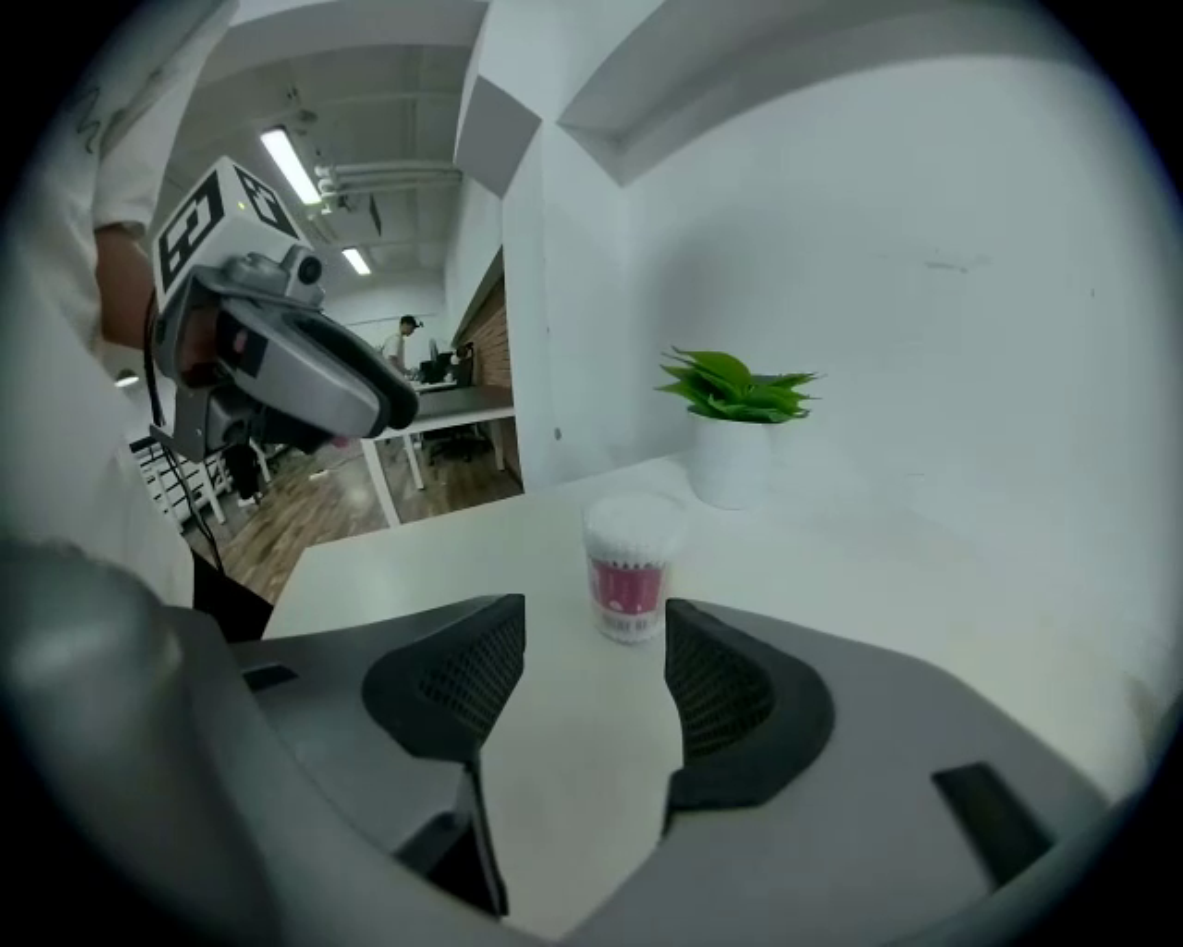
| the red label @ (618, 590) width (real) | 3.4 cm |
